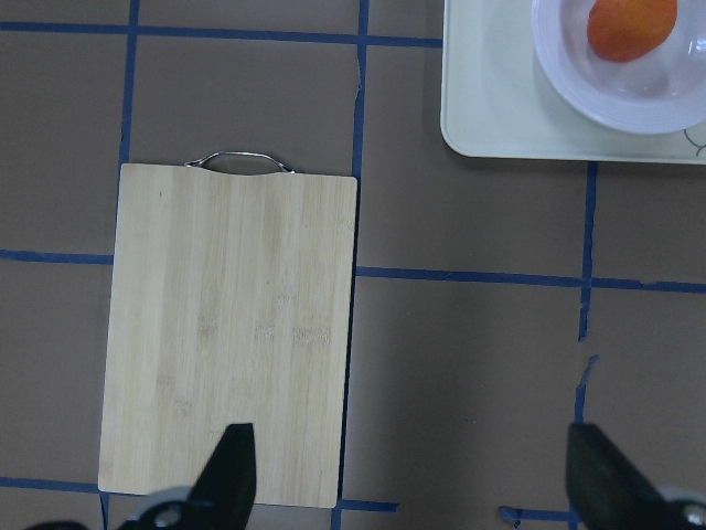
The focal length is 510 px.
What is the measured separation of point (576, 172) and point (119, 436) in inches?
21.18

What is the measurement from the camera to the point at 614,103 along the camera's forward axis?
1.705 feet

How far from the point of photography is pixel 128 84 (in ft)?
1.750

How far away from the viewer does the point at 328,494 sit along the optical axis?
0.515 metres

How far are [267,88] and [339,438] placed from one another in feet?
1.202

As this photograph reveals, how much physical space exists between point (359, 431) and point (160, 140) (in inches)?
14.30

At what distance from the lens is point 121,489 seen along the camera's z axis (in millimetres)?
521

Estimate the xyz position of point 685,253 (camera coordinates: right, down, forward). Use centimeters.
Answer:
(33.2, -1.4, 51.4)

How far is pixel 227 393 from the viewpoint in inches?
20.47

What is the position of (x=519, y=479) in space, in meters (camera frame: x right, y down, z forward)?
(0.165, 0.215, 0.517)

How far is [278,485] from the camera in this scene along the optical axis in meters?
0.516

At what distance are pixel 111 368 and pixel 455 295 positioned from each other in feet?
1.177

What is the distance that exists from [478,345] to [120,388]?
0.367 meters

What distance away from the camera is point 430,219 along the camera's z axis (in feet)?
1.720

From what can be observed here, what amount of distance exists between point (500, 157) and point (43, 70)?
19.05 inches

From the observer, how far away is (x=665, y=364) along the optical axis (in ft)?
1.677

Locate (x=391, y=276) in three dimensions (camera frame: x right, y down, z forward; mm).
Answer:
(36, 10, 524)

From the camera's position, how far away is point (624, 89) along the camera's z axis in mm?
521
